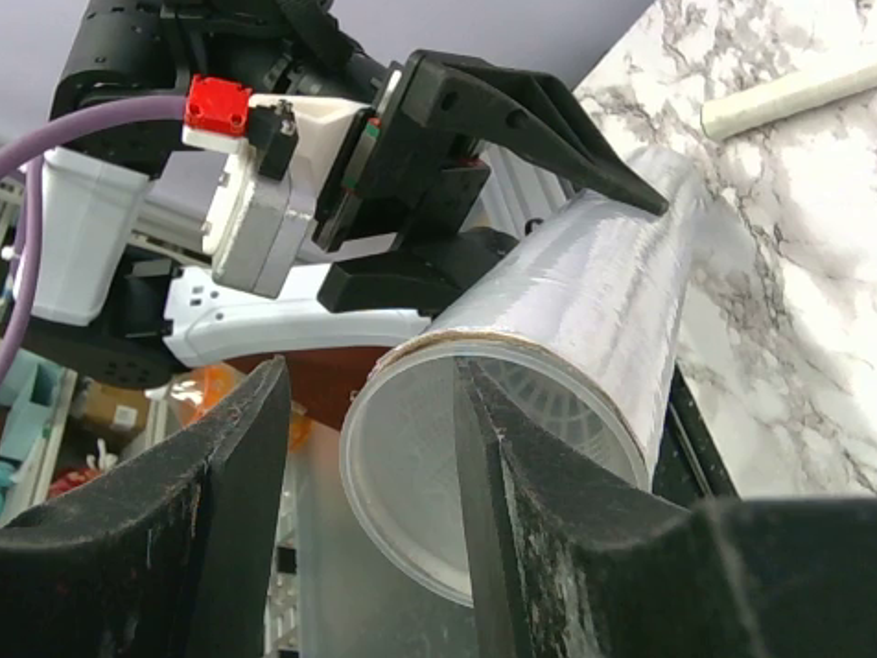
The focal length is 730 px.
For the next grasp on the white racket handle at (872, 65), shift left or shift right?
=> Right
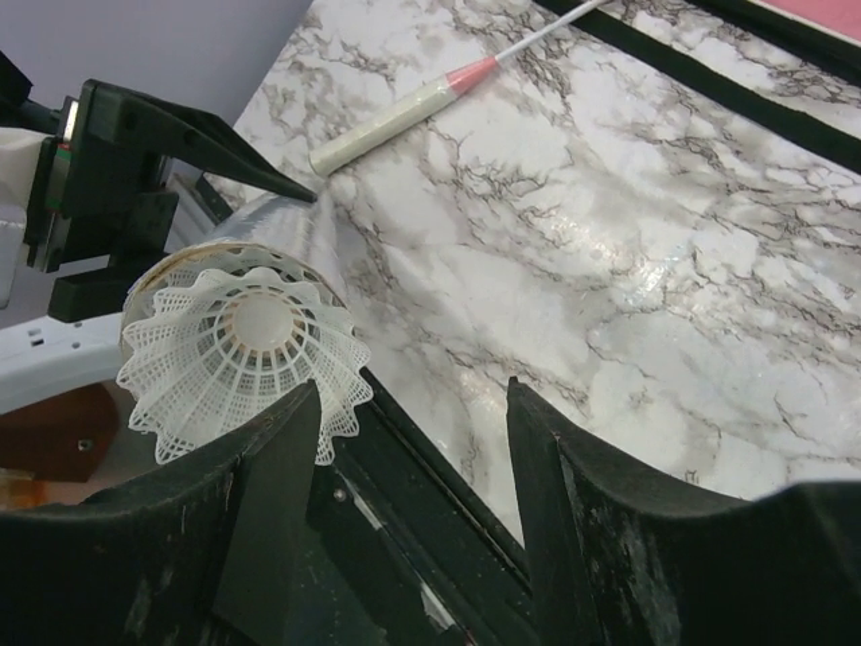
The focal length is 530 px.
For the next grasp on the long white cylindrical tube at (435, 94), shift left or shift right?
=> Right
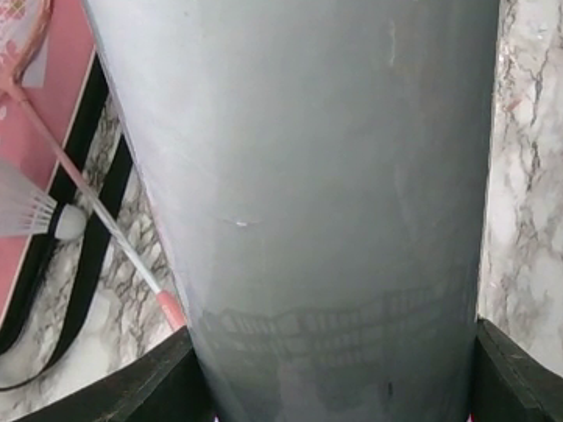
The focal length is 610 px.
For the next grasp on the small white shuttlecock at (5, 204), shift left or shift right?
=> Left
